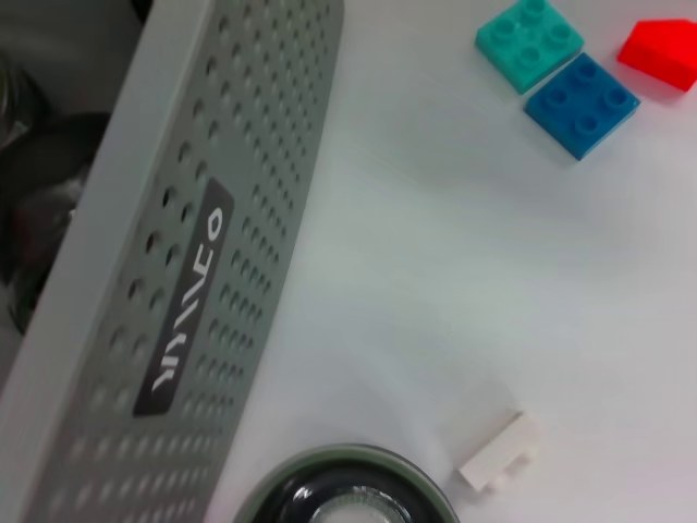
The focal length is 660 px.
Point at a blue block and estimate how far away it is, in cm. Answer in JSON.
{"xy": [583, 105], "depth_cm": 26.7}
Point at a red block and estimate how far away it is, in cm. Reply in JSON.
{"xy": [661, 49], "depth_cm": 26.5}
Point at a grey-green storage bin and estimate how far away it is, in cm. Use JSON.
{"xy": [196, 272], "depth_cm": 16.3}
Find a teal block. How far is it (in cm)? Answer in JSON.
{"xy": [527, 43], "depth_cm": 27.6}
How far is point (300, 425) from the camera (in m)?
0.253
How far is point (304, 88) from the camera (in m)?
0.227
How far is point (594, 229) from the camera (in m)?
0.263
